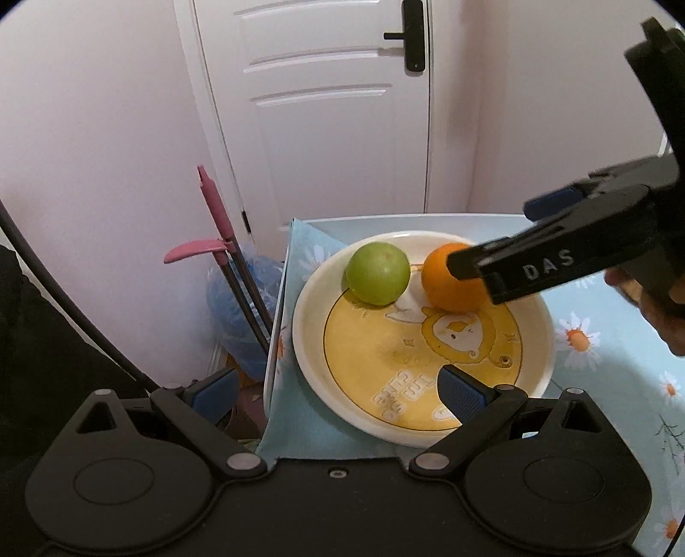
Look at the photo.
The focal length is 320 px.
Q: The point at 123,320 nearer to the lens than the point at 382,292?
A: no
Q: Estimate the camera's range to the point at 349,114.
A: 1.005 meters
Q: distance from camera to the daisy-print cloth seen at 600,326?
A: 0.241 meters
Q: Hey, which is nearer the camera, the point at 234,522 or the point at 458,79?
A: the point at 234,522
